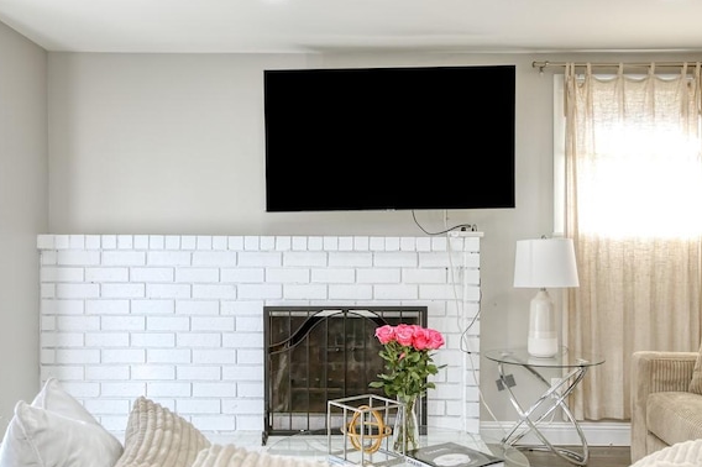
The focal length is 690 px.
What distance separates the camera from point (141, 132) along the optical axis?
13.4 ft

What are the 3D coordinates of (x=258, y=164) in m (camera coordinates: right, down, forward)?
(-0.55, -0.41, 4.10)

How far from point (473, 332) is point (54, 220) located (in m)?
2.55

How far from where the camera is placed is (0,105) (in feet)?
11.5

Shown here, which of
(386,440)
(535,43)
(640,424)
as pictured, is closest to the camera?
(386,440)

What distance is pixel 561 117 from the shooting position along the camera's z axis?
13.5 feet

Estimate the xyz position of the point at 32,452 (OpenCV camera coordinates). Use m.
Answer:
(-0.53, 0.37, 1.14)

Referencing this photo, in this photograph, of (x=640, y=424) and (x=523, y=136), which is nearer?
(x=640, y=424)

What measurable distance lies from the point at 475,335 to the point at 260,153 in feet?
5.39

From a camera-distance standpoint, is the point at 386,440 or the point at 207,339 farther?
the point at 207,339

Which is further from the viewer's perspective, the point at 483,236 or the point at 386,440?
the point at 483,236

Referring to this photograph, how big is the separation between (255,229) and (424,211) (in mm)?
1010

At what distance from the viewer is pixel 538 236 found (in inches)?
163

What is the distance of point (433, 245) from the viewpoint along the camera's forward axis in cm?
396

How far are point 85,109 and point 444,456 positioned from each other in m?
2.99

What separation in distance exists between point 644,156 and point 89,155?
326 cm

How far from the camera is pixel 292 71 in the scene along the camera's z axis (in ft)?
12.4

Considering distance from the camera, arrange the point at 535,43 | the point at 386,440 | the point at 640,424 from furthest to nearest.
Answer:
the point at 535,43
the point at 640,424
the point at 386,440

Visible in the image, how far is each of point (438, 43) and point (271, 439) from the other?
2.38 metres

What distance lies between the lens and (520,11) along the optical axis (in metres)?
3.39

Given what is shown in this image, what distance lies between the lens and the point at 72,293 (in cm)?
397

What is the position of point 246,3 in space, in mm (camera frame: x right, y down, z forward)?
(-492, -1085, 3250)

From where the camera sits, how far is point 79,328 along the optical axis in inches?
157
